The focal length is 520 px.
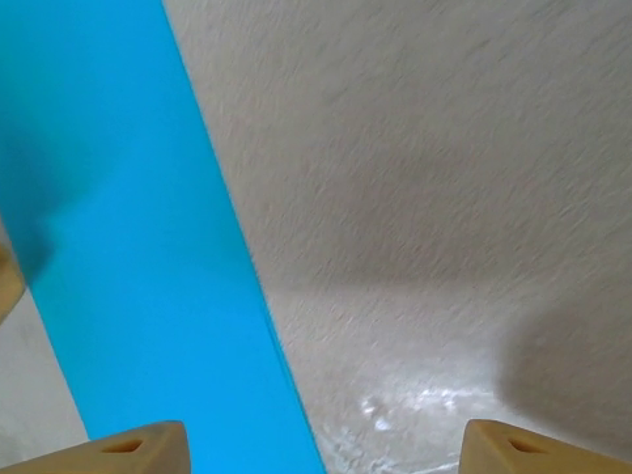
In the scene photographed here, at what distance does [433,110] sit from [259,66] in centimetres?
3.9

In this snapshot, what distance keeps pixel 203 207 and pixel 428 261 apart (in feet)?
0.192

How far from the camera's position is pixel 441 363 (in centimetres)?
10.5

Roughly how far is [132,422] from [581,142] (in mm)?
159

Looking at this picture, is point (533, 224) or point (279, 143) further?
point (279, 143)

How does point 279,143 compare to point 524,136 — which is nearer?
point 524,136

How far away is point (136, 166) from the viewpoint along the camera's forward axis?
0.138 meters

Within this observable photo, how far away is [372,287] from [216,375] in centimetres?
5.9

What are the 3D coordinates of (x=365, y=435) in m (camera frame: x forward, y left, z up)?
(0.120, -0.012, -0.047)

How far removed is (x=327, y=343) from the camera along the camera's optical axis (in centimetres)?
11.9

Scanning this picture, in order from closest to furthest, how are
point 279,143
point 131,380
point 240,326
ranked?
point 279,143
point 240,326
point 131,380

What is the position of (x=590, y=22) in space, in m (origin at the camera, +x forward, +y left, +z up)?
(0.077, -0.041, 0.032)

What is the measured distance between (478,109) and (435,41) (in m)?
0.014

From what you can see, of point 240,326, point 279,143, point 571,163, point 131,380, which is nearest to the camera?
point 571,163

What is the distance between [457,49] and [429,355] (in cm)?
5.9

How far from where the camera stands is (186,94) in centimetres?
12.2

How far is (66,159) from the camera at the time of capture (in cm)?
15.3

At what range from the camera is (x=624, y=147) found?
7.9 centimetres

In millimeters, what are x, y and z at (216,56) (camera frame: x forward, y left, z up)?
(115, 22, 39)

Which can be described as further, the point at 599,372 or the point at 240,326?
the point at 240,326

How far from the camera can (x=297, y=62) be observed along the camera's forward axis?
0.343ft

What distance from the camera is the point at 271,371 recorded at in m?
0.131

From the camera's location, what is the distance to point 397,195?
0.330 feet
